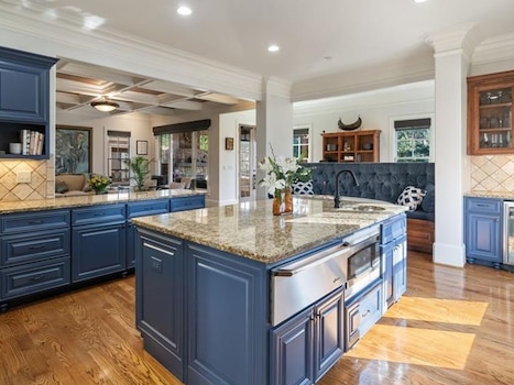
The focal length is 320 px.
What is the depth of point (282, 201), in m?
2.480
